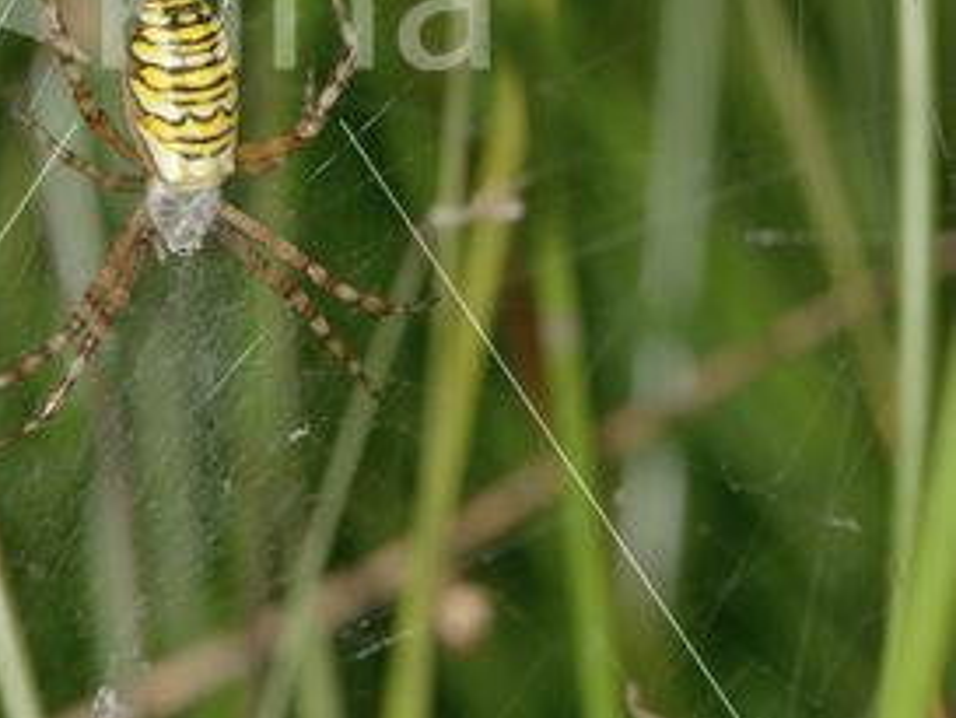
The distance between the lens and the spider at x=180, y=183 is 11.0 inches.
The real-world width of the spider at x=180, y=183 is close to 1.1 inches.
